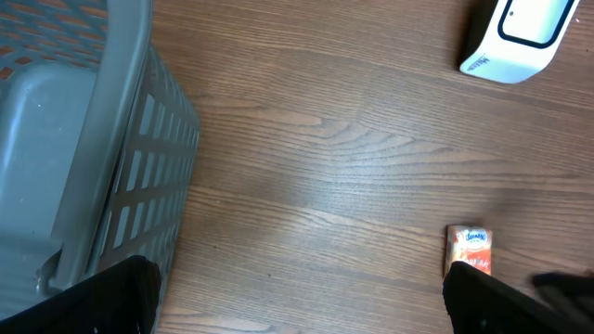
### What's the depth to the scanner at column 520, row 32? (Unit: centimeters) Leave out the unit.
35.2

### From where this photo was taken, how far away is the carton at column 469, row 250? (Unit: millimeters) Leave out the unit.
383

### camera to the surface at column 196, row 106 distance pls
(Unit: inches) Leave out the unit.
15.8

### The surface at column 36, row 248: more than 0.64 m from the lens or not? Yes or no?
No.

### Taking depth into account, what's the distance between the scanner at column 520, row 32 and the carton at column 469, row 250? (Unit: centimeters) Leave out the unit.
27.1

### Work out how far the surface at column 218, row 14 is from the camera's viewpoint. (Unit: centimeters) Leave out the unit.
40.5

